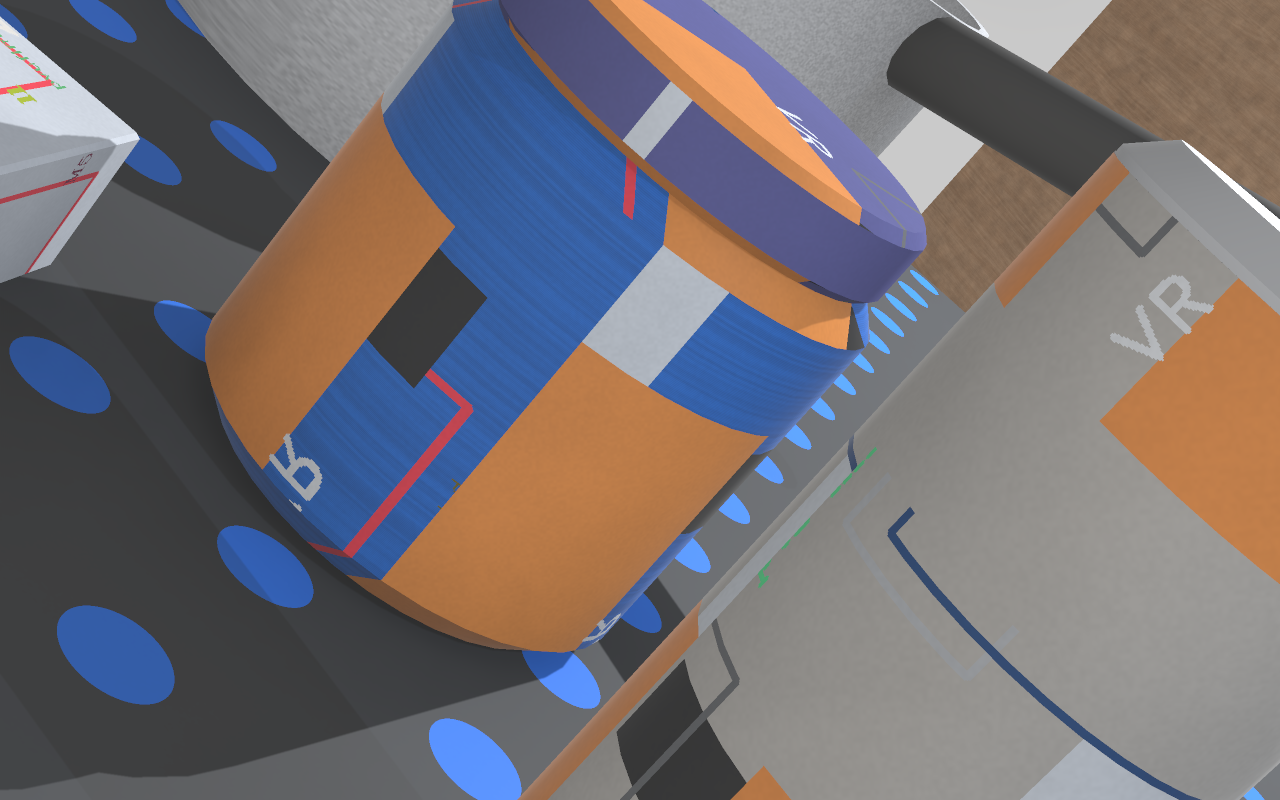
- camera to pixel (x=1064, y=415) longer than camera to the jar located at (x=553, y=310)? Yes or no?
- No.
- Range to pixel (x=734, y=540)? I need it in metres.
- ~0.425 metres.
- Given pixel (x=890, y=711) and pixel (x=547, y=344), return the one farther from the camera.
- Pixel (x=547, y=344).
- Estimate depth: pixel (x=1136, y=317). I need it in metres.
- ~0.165 metres.
